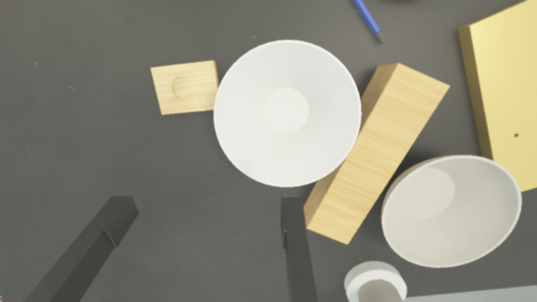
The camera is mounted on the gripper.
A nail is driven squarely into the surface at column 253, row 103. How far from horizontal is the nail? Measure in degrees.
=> 32°
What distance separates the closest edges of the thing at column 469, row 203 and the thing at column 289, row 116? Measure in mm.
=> 75 millimeters
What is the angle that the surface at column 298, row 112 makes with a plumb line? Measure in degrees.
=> 90°
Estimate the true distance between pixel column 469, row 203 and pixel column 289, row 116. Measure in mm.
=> 260 millimeters
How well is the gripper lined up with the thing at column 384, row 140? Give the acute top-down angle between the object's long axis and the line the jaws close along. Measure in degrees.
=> 68°
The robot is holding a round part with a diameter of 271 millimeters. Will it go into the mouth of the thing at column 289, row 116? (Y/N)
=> N
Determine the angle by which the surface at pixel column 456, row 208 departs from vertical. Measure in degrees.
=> 39°
